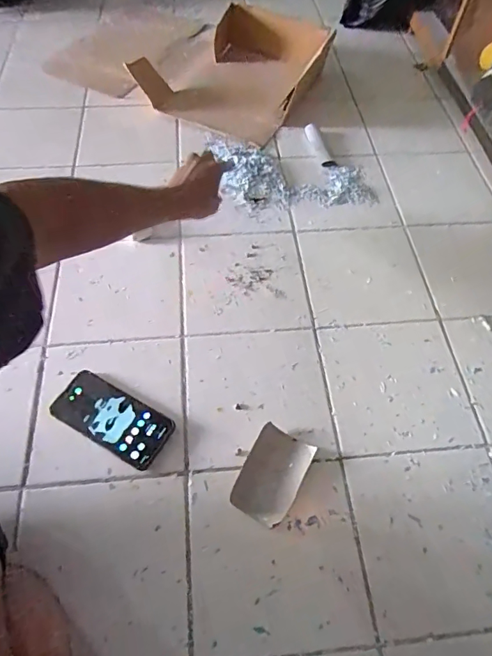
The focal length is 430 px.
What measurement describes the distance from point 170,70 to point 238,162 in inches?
16.24

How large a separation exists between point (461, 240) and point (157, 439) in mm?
626

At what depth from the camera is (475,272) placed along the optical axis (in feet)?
2.45

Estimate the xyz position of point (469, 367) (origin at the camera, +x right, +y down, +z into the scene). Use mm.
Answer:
(334, 60, 647)

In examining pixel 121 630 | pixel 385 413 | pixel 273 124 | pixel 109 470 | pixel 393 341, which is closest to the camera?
pixel 121 630

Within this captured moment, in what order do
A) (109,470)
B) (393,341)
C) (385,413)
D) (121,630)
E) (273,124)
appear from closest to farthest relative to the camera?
1. (121,630)
2. (109,470)
3. (385,413)
4. (393,341)
5. (273,124)

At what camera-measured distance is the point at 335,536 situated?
1.701 feet

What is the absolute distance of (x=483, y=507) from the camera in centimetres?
54.1

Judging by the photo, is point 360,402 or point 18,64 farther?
point 18,64

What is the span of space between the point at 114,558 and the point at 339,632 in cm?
26.7

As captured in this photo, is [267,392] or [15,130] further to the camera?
[15,130]

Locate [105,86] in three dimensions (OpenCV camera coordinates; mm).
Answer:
(-327, -558, 1017)

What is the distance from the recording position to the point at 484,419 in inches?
23.80

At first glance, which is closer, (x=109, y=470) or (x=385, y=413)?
(x=109, y=470)

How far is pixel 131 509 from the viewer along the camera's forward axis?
1.740ft

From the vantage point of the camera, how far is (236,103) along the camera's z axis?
1.11 meters

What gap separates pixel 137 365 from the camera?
0.62 m

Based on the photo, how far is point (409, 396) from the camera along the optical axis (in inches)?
24.29

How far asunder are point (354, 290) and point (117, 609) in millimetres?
546

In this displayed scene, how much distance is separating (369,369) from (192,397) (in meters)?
0.26

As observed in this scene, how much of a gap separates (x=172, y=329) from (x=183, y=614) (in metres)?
0.37

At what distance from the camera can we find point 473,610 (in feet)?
1.58

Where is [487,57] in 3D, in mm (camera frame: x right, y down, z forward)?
(531, -590, 958)
